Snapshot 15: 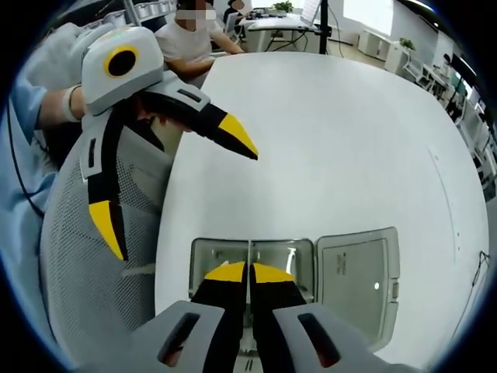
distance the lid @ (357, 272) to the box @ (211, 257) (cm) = 17.1
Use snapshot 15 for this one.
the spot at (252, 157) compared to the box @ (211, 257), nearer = spot at (252, 157)
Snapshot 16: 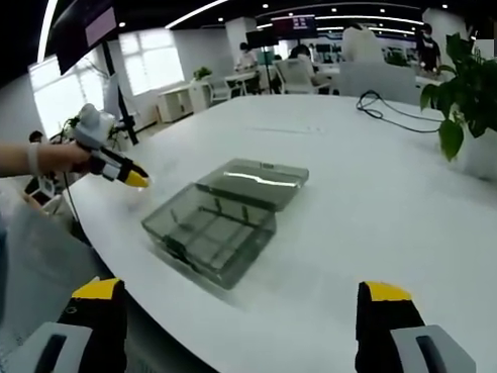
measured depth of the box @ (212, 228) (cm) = 32.0
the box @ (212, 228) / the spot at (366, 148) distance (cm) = 39.8
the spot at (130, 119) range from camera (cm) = 97.7
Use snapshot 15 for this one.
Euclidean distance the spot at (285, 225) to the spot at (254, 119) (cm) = 19.2
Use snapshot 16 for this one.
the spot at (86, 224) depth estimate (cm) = 38.5
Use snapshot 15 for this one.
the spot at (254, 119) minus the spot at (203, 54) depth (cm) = -45.0
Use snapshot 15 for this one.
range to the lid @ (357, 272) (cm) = 13.2
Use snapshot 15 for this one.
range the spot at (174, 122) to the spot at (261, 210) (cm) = 14.5
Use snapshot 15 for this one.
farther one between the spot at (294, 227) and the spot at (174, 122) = spot at (294, 227)
